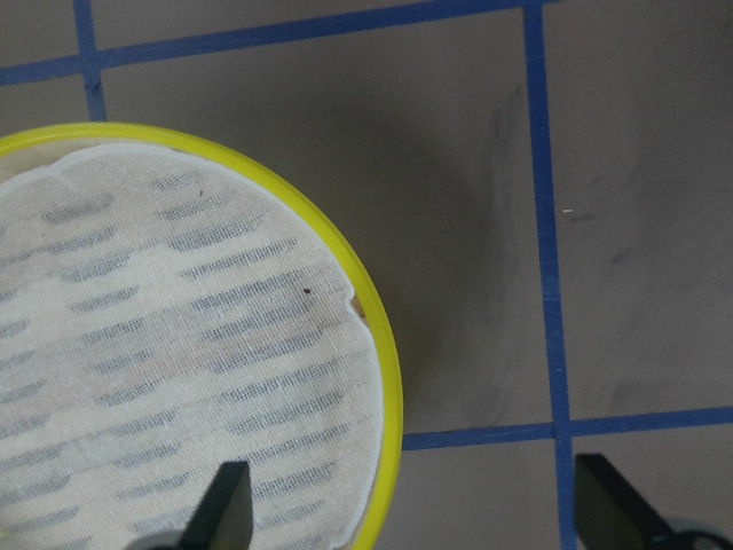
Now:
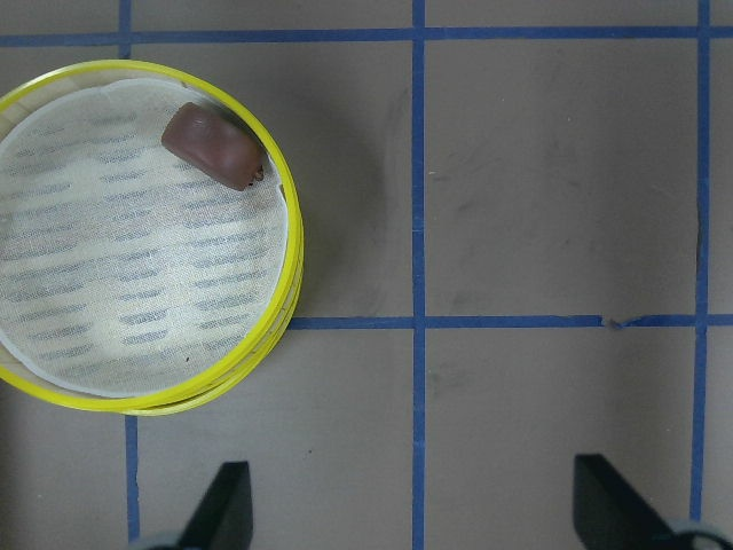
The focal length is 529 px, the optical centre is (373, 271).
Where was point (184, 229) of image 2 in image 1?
[212, 376]
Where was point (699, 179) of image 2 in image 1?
out of view
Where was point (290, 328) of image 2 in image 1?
hidden
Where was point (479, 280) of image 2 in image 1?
[648, 361]
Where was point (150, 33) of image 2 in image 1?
[126, 49]
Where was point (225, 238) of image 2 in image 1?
[277, 383]
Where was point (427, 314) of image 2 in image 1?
[574, 417]
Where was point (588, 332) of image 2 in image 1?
out of view
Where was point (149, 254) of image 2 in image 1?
[163, 422]
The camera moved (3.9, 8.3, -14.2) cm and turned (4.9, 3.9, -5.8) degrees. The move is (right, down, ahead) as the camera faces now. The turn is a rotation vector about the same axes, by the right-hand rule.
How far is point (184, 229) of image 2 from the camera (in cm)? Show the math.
In image 1: (212, 376)
Lens distortion: small
Corrected for the turn = (212, 376) rotated by (-4.9, -3.9, 5.8) degrees = (155, 407)
Shift in y = 407 - 229 = 178 px
Pixels from centre = 407 - 271 = 136 px
Depth = (focal length * move down - pixels from centre * move ahead) / shift = (529 * 8.3 - 136 * (-14.2)) / 178 = (4390.7 - (-1931.2)) / 178 = 6321.9 / 178 = 35.5 cm
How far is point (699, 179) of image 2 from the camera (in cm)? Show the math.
In image 1: out of view, so can't triangulate
Depth by eye: about 43.8 cm
